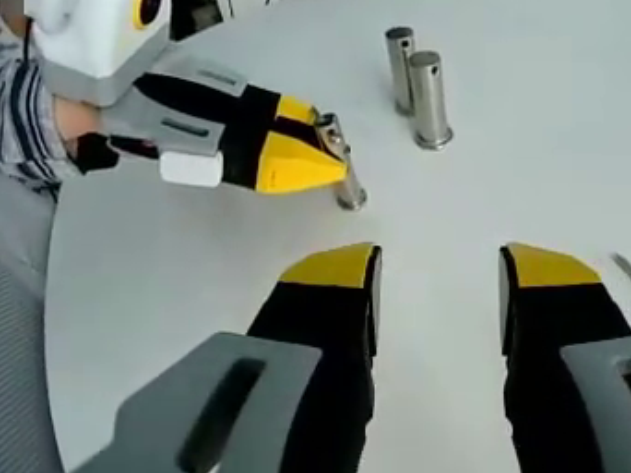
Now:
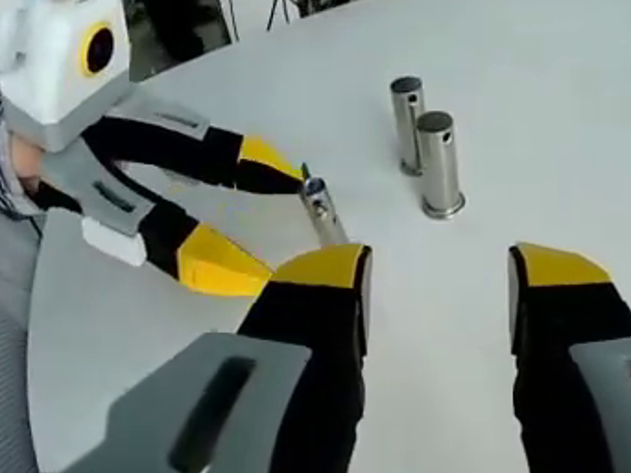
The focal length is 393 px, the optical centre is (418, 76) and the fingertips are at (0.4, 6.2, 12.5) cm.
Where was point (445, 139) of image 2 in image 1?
[433, 72]
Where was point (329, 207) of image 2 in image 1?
[340, 135]
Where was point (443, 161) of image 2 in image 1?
[432, 95]
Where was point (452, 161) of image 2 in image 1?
[440, 95]
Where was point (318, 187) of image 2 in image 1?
[330, 119]
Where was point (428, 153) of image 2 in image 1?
[419, 89]
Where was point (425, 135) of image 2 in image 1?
[416, 71]
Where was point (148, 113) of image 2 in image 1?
[186, 70]
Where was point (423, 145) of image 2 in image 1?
[415, 81]
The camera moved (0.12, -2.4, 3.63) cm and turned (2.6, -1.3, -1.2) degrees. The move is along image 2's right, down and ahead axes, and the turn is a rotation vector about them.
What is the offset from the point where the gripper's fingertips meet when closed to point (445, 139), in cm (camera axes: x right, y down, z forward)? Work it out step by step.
Match in image 1: (433, 72)
Lens distortion: small
With the camera's turn undone = (433, 72) rotated by (-2.6, 1.3, 1.2) degrees = (442, 90)
Disparity in y = 90 - 139 = -49 px
Pixels from centre = 90 - 76 = 14 px
Depth = (focal length × move down - pixels from centre × move ahead) / disparity = (393 × (-2.4) - 14 × 3.63) / (-49) = (-943.2 - 50.82) / (-49) = -994.02 / (-49) = 20.3 cm
Right of the camera = (x - centre x) × depth / focal length = (445 - 418) × 20.3 / 393 = 1.4 cm
Down from the camera = (y - centre y) × depth / focal length = (139 - 76) × 20.3 / 393 = 3.3 cm
From the fingertips = (right, down, depth) - fingertips = (1.4, 3.3, 20.3) - (0.4, 6.2, 12.5) = (1.0, -2.9, 7.8) cm
Between the fingers? no
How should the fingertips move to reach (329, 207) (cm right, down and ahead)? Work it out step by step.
Match in image 1: (340, 135)
Lens distortion: too large to triangulate
Depth ≈ 17.1 cm
Right of the camera ≈ -4.1 cm
Down from the camera ≈ 6.0 cm
From the fingertips = (right, down, depth) - fingertips = (-4.1, 6.0, 17.1) - (0.4, 6.2, 12.5) = (-4.5, -0.2, 4.6) cm
Between the fingers? no
